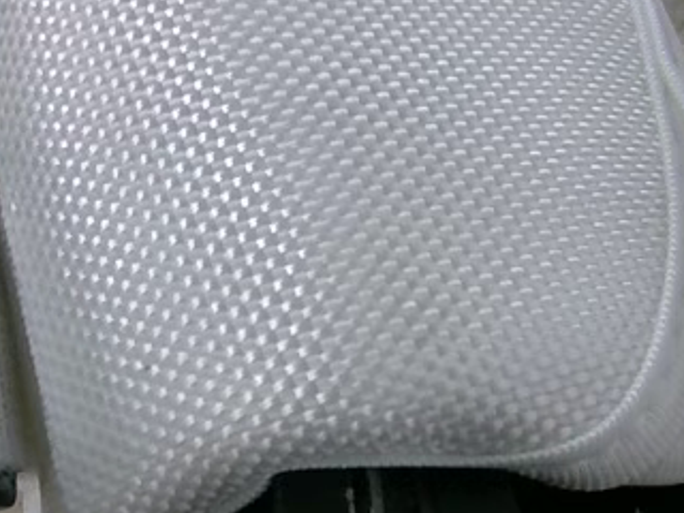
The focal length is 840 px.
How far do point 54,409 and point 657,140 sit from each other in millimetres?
62

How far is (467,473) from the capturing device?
0.212ft

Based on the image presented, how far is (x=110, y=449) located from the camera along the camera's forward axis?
66 mm

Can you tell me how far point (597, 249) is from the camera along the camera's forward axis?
0.073m

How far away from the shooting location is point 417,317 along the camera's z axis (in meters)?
0.063

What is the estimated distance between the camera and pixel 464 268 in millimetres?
66

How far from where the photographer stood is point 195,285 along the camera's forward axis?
0.064m

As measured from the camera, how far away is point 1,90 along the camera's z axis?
79 mm

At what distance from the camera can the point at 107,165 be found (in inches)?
2.79

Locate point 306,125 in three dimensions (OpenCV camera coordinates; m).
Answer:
(-0.003, -0.011, 0.069)

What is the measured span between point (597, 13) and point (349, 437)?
0.179ft

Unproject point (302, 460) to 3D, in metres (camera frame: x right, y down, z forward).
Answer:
(-0.003, 0.015, 0.061)

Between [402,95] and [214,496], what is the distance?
3.7 centimetres

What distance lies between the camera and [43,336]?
72 mm

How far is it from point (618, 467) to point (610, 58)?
0.041 m

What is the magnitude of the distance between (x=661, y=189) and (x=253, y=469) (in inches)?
1.82

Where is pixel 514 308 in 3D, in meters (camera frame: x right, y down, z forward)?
(0.014, 0.004, 0.067)

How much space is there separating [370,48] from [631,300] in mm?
31
